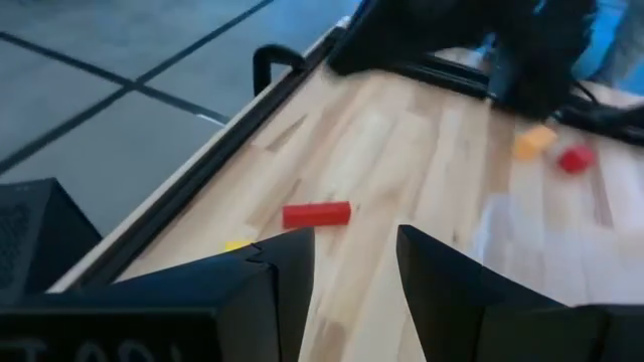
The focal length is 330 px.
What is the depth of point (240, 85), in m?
2.024
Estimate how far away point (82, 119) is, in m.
1.710
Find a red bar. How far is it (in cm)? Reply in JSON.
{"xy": [307, 215], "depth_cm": 35.9}
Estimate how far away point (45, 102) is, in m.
1.772
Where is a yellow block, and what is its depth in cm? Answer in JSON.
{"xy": [537, 139], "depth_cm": 47.6}
